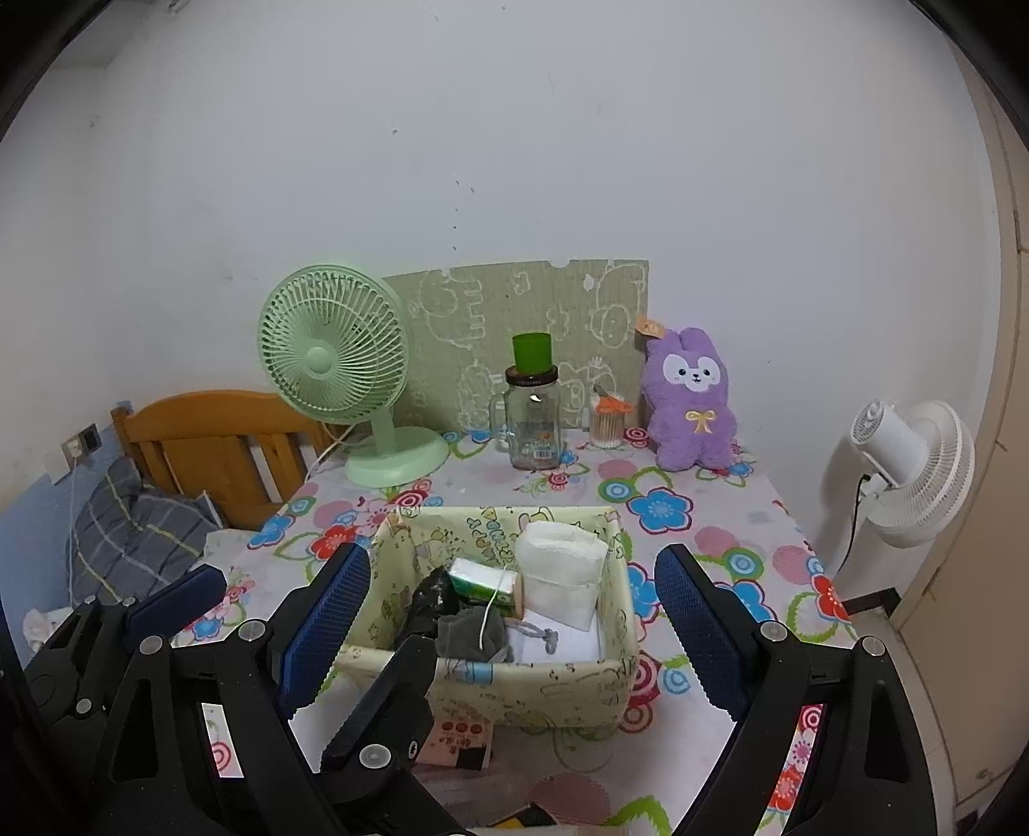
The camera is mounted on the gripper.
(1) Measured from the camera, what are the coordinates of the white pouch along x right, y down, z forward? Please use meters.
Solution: (0.036, 0.089, 0.288)
